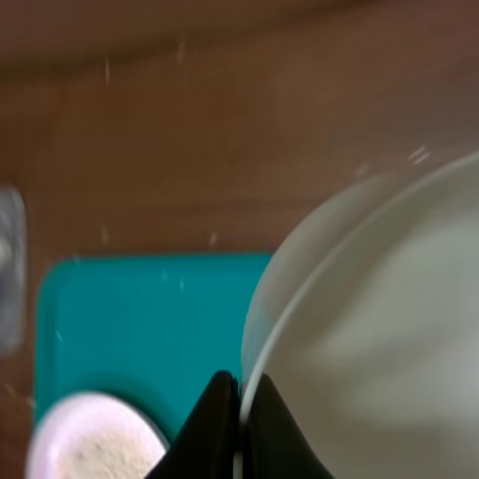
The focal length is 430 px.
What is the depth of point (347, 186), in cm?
34.4
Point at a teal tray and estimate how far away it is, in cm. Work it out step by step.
Location: (141, 317)
Endpoints: (149, 416), (154, 256)
Apparent size = sqrt((154 - 149)^2 + (416 - 256)^2) = 160 px
Real size: about 14.9 cm
Depth = focal length * real size / apparent size = 430 * 14.9 / 160 = 40.0 cm
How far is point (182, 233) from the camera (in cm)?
40.7
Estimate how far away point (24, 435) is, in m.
0.472
